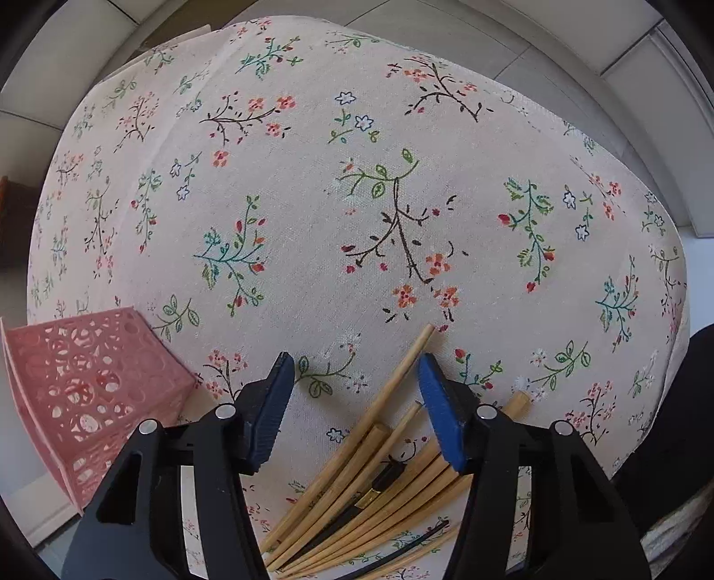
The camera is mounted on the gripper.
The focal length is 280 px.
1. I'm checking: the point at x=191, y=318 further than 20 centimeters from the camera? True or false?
False
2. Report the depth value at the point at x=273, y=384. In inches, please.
About 3.7 inches
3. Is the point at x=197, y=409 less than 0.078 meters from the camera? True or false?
False
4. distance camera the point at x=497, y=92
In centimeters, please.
About 12.5 centimeters
